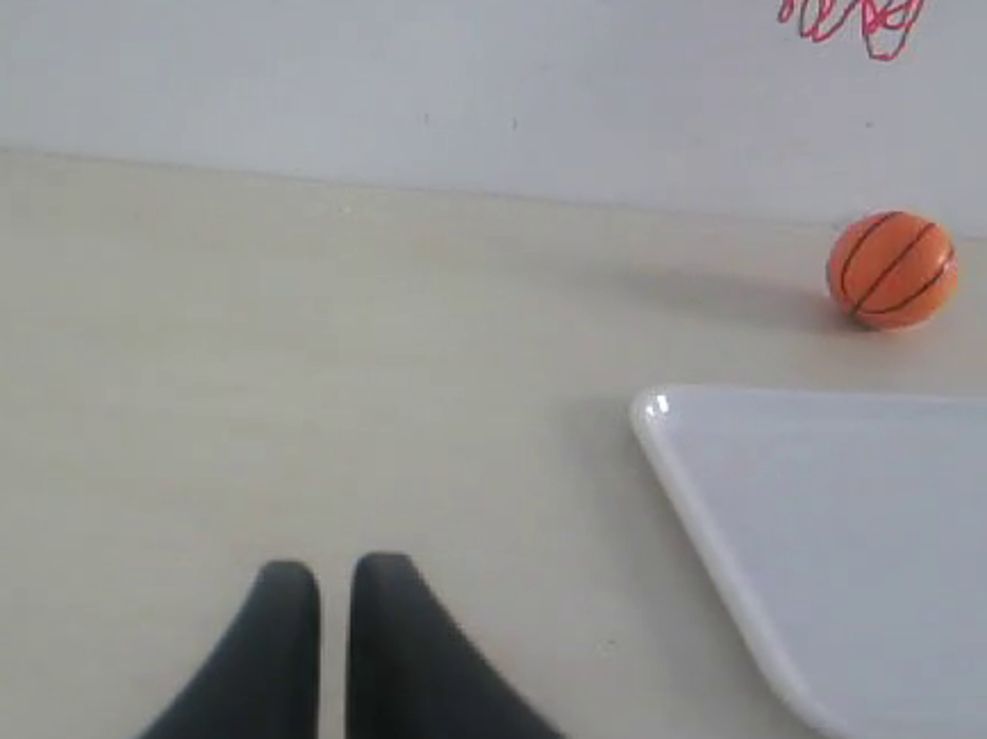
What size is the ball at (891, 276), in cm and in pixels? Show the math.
True size ≈ 6.1 cm
Opposite edges: (891, 212), (891, 328)
Apparent size = 328 - 212 = 116 px
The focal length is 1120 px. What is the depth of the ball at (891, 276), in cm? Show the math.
Depth = focal length · true size / apparent size = 1120 · 6.1 / 116 = 58.9 cm
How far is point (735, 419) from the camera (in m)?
0.503
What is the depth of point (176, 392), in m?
0.481
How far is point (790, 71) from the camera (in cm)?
66.9
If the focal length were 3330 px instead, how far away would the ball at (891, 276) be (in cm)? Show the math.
Depth = focal length · true size / apparent size = 3330 · 6.1 / 116 = 175.1 cm
